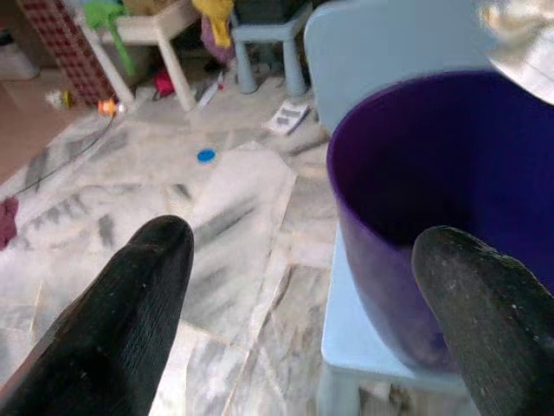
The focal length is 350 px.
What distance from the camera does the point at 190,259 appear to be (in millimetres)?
102

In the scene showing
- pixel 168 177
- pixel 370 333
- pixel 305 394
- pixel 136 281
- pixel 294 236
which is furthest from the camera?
pixel 168 177

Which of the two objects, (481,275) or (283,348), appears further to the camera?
(283,348)

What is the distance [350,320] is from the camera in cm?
51.6

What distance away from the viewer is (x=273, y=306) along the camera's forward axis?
87.8 cm

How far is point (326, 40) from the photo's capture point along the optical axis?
1.539 ft

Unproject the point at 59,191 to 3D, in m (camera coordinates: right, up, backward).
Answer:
(-0.838, 0.051, -1.343)

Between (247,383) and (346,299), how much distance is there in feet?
1.245

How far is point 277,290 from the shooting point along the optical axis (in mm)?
905

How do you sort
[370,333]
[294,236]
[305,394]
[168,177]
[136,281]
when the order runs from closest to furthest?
[136,281] < [370,333] < [305,394] < [294,236] < [168,177]

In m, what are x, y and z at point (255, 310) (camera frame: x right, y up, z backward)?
(-0.057, -0.262, -0.878)

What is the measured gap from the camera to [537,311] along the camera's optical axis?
2.45 inches

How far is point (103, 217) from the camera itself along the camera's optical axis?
3.930 feet

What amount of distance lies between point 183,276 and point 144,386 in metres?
0.029

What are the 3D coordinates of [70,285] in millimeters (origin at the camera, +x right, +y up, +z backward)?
(-605, -233, -1022)

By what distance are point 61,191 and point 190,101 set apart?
25.04 inches

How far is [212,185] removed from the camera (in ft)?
3.981

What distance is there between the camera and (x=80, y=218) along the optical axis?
121.6cm

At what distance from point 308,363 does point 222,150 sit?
2.762 feet

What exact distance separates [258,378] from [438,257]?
2.569 feet

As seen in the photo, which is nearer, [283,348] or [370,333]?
[370,333]

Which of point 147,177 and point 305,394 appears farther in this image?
point 147,177

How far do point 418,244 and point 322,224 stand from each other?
926 millimetres
